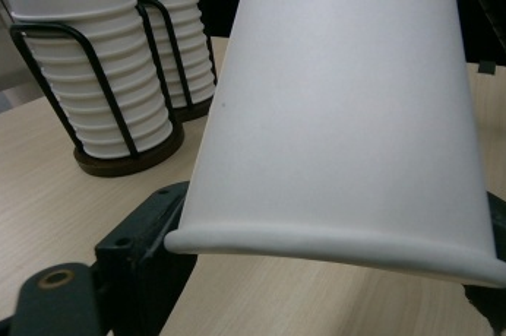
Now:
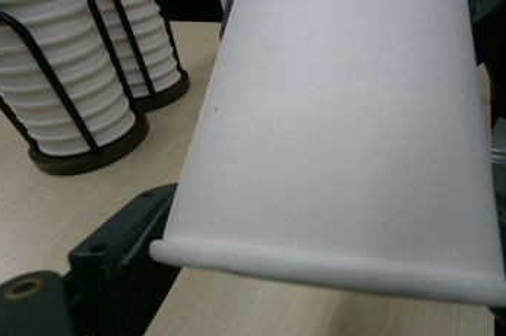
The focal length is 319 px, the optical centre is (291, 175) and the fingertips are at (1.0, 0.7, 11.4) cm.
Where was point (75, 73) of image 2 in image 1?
[125, 83]
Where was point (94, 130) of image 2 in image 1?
[136, 137]
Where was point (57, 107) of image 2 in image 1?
[106, 113]
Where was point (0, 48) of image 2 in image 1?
[65, 59]
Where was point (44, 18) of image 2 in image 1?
[106, 33]
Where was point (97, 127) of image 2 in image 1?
[138, 134]
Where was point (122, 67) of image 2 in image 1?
[165, 79]
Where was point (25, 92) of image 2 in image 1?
[80, 98]
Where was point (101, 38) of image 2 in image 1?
[150, 52]
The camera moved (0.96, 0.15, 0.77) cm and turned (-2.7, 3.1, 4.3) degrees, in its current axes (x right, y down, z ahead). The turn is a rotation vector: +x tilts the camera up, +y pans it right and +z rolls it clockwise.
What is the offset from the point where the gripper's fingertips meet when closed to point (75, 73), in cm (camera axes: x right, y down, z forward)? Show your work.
Same point in image 1: (125, 83)
Lens distortion: small, but the point shifts too little to triangulate reliably
Estimated depth ≈ 24.1 cm
Right of the camera ≈ -16.5 cm
Down from the camera ≈ -7.8 cm
From the fingertips = (right, down, depth) - fingertips = (-16.5, -7.8, 24.1) - (1.0, 0.7, 11.4) = (-17.5, -8.5, 12.7) cm
Between the fingers? no
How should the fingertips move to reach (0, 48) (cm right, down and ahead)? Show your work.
Same point in image 1: (65, 59)
Lens distortion: small
Corrected for the turn = (65, 59) rotated by (2.7, -3.1, -4.3) degrees = (24, 55)
Disparity in x = 24 - 0 = 24 px
Pixels from centre = 24 - 291 = -267 px
Depth = (focal length * move right - pixels from centre * move ahead) / disparity = (319 * 0.96 - (-267) * 0.77) / 24 = (306.24 - (-205.59)) / 24 = 511.83 / 24 = 21.3 cm
Right of the camera ≈ -19.6 cm
Down from the camera ≈ -8.5 cm
From the fingertips = (right, down, depth) - fingertips = (-19.6, -8.5, 21.3) - (1.0, 0.7, 11.4) = (-20.6, -9.2, 9.9) cm
Between the fingers? no
